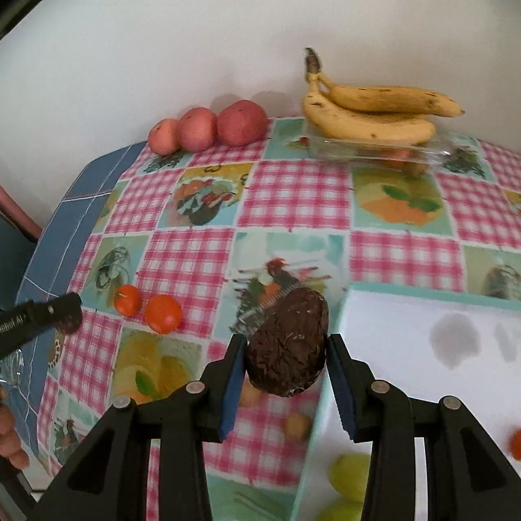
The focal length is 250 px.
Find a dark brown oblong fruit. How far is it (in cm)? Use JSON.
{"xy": [286, 350], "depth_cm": 10.6}
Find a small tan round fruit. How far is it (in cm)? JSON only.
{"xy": [297, 425], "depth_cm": 16.2}
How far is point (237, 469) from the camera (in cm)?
16.6
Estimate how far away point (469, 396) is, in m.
0.156
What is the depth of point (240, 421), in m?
0.186
